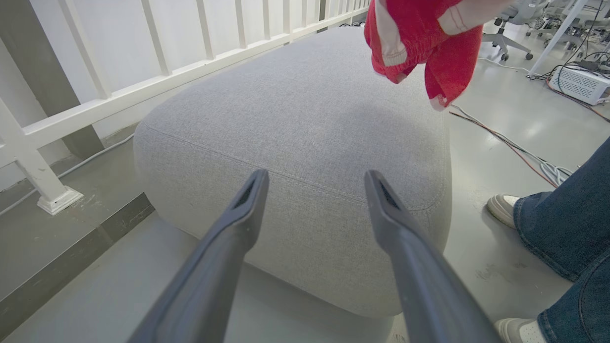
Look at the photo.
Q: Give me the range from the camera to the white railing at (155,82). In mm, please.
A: 674 mm
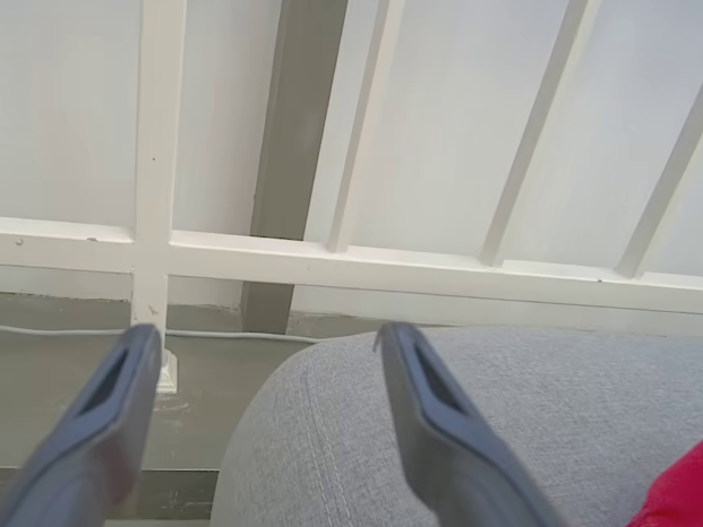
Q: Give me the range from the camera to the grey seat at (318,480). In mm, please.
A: 241 mm
